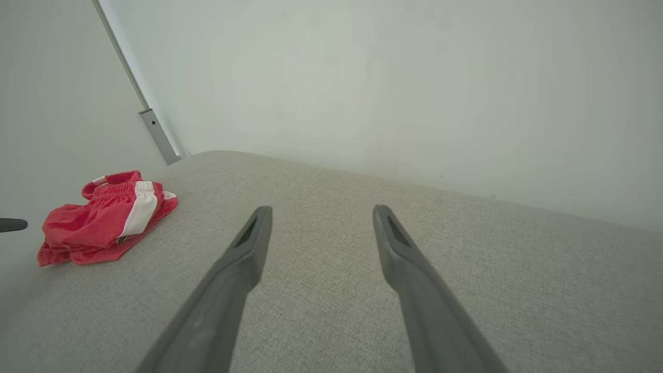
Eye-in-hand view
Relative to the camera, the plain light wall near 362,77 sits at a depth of 44.2 cm.
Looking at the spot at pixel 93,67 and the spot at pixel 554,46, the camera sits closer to the spot at pixel 554,46.
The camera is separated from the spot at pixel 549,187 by 37.6 cm.
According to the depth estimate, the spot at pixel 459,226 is 25.5 cm from the camera.
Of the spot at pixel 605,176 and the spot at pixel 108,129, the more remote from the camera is the spot at pixel 108,129.
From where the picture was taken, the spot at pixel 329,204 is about 30.5 cm away.
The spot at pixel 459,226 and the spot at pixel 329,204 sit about 14.1 cm from each other.
